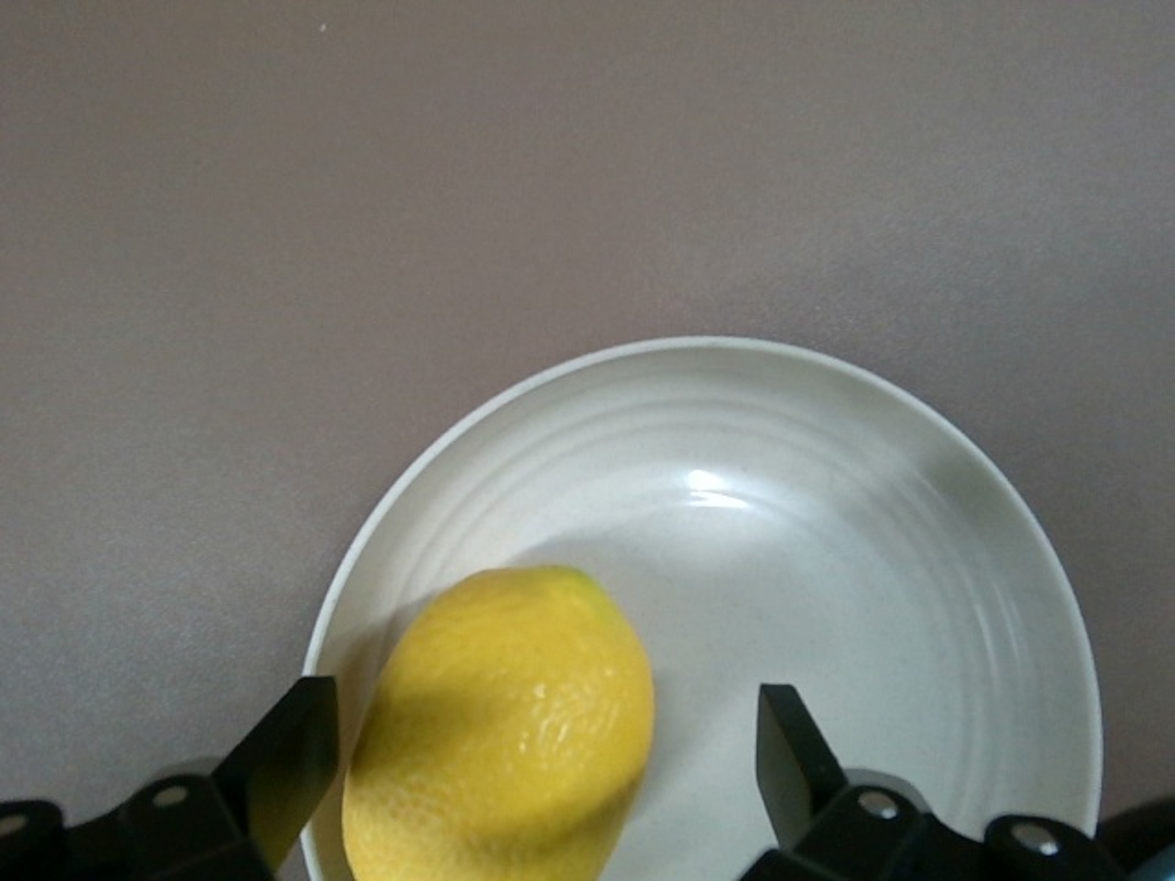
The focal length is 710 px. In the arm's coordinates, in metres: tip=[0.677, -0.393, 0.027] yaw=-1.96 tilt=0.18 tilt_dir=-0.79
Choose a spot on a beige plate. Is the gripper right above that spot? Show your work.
Beige plate: pixel (882, 551)
Going straight down, the gripper lands at: (548, 717)
Gap right in the image ≈ 0.091 m
Gap up in the image ≈ 0.035 m
Image right, in the arm's axes = (cos(yaw), sin(yaw)) = (cos(-1.96), sin(-1.96)) = (-0.379, -0.925)
Image up, in the arm's axes = (-sin(yaw), cos(yaw)) = (0.925, -0.379)
Move = gap right × image right + gap up × image up = 0.091 × (-0.379, -0.925) + 0.035 × (0.925, -0.379) = (-0.002, -0.097) m
Target = tip + move = (0.677, -0.393) + (-0.002, -0.097) = (0.675, -0.490) m
Length of the move = √((-0.002)² + (-0.097)²) = 0.097 m
Lined up (within 0.02 m)? 0.097 ≥ 0.02, so no
